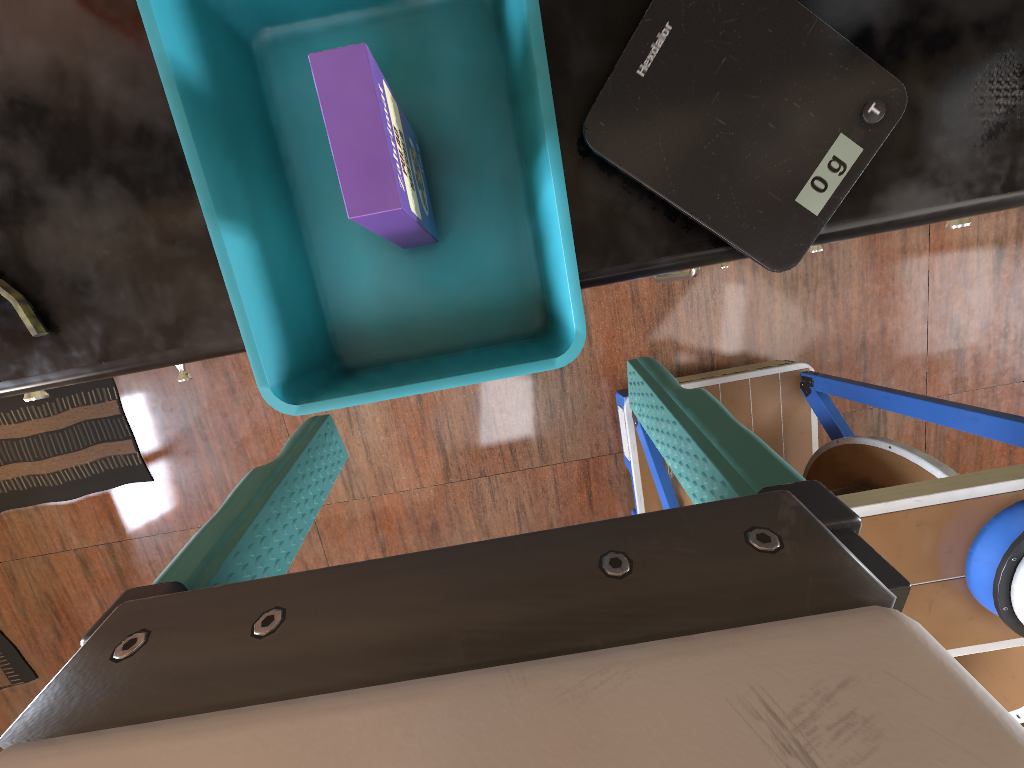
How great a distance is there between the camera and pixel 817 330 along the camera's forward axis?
127.6 centimetres

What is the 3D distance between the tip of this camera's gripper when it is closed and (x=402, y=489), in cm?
131.2

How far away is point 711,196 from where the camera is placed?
33.3cm

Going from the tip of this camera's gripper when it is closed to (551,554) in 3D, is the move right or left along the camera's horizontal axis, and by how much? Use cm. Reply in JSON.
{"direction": "right", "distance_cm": 1.7}

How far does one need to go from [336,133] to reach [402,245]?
11.5 cm

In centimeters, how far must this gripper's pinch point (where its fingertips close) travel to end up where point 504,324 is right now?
22.4

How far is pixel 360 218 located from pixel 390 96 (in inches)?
3.50

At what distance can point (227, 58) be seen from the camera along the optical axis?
0.949 ft

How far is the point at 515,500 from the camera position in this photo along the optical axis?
137.6 centimetres

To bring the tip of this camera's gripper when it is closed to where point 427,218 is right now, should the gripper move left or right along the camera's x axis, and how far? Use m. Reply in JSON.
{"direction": "left", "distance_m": 0.055}

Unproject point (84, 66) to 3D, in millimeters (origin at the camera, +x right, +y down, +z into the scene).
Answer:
(-348, -258, 325)

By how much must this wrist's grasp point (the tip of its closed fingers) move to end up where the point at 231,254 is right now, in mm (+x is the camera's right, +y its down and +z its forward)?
(-173, -95, 110)

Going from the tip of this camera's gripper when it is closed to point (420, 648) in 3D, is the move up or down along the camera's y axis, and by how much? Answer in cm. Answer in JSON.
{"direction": "down", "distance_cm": 2.4}

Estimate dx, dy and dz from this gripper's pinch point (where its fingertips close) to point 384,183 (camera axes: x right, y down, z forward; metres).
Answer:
(-0.061, -0.123, 0.073)

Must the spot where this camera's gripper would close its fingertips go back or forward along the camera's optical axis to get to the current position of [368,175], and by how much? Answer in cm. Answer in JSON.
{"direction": "forward", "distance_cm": 7.2}

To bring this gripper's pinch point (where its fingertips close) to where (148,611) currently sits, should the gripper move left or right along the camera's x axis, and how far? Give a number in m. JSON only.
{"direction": "left", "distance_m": 0.046}

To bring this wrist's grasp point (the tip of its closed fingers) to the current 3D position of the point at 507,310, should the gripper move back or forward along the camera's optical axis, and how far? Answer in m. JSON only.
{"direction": "forward", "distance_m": 0.212}

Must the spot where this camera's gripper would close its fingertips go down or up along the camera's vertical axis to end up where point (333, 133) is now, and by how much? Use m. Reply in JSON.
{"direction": "up", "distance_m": 0.148}

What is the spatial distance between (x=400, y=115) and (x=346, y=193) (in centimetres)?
9.3

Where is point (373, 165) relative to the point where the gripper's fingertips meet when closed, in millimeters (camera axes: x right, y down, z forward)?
(-66, -132, 71)
